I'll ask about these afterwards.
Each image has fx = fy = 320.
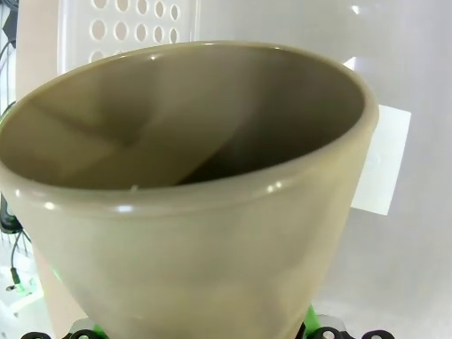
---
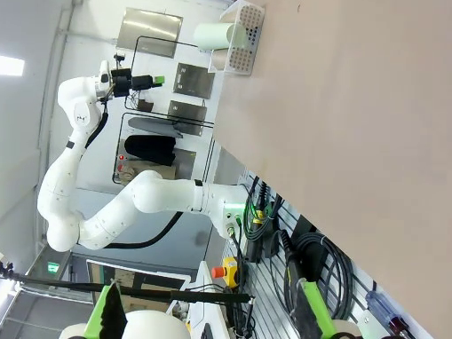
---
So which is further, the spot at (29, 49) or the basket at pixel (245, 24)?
The spot at (29, 49)
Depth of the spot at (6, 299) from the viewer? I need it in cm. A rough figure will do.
About 280 centimeters
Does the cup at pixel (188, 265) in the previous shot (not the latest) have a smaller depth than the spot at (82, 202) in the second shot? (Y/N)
Y
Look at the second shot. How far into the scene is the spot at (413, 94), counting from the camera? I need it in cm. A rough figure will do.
About 28 centimeters
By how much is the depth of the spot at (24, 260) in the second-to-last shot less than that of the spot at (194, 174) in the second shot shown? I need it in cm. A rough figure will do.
390 centimeters
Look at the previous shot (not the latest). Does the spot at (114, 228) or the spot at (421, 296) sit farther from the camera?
The spot at (421, 296)
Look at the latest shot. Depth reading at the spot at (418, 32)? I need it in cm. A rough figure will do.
About 27 centimeters
